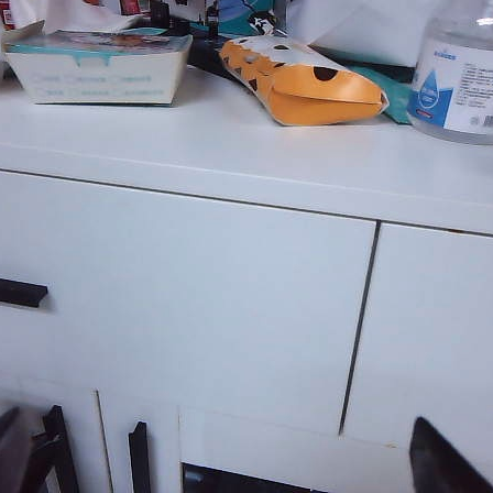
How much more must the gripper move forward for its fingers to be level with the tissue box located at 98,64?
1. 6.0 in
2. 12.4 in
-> 2
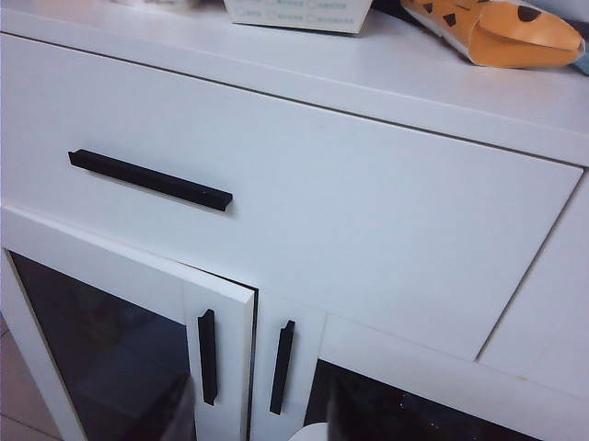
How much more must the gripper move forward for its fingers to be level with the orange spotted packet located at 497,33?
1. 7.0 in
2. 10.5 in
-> 2
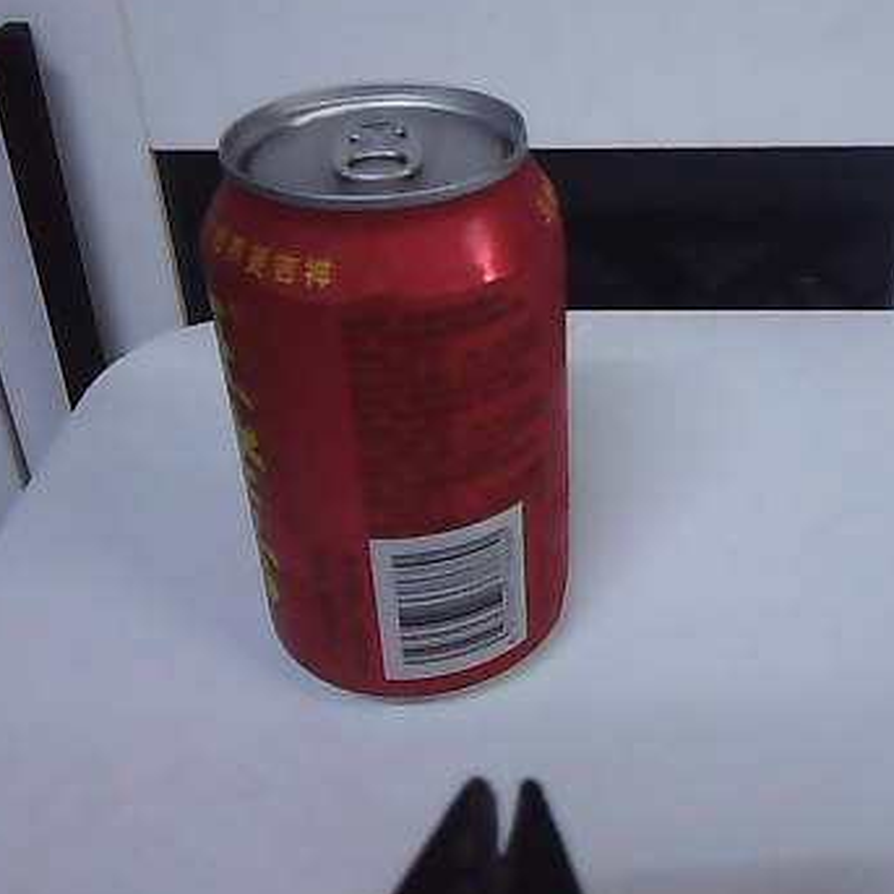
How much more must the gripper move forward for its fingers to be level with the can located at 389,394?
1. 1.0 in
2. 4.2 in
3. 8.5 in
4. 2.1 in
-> 2
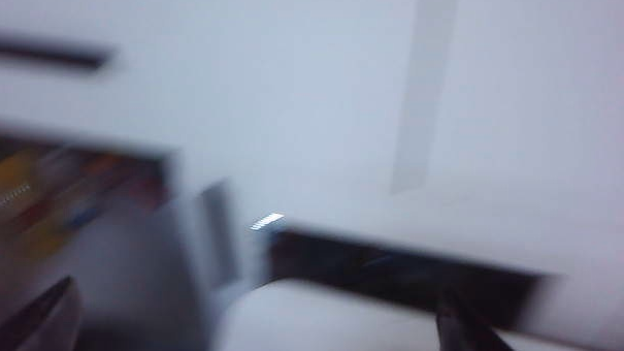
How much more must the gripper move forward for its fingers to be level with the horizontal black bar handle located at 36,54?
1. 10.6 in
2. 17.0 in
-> 1
